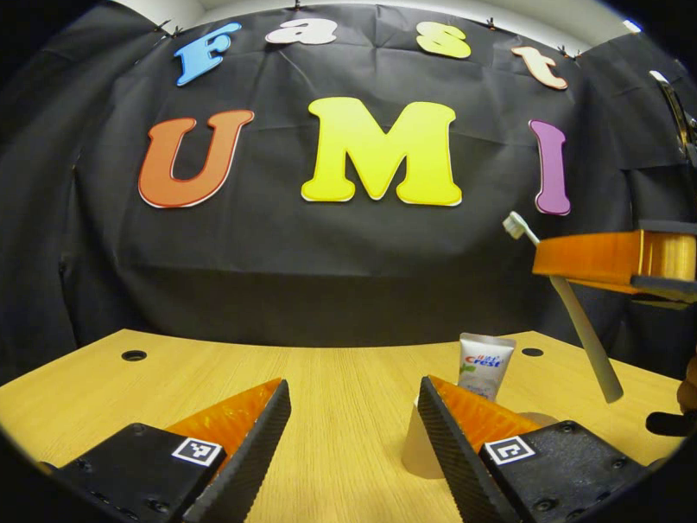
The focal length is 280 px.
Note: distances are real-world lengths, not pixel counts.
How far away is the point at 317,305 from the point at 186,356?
0.292m

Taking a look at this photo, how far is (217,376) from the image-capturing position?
379 millimetres

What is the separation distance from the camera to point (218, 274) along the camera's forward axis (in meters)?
0.527

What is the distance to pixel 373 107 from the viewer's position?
55.4 cm

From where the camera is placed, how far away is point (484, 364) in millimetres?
174

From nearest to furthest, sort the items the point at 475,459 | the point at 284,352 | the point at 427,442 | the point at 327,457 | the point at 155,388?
the point at 475,459 < the point at 427,442 < the point at 327,457 < the point at 155,388 < the point at 284,352

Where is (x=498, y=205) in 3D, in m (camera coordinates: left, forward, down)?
(-0.344, 0.557, -0.150)

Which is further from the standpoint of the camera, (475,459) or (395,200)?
(395,200)

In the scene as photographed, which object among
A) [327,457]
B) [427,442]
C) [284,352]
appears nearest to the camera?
[427,442]

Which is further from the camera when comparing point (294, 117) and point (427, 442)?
point (294, 117)

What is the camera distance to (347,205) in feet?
1.826

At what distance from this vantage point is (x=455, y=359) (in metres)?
0.499

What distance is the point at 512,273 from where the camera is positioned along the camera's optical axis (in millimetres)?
583

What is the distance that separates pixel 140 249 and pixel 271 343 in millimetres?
392

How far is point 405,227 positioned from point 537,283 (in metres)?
0.401

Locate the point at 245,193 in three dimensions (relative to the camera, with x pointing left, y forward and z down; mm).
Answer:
(219, 544, -166)

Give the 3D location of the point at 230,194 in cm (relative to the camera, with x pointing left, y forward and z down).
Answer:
(25.4, 54.0, -16.3)

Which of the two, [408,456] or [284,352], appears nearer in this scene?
[408,456]

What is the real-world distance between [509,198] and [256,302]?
2.053 feet

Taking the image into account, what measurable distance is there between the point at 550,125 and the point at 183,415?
1038 millimetres

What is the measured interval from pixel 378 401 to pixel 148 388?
344 mm

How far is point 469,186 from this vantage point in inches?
21.87

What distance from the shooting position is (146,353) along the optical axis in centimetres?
39.7
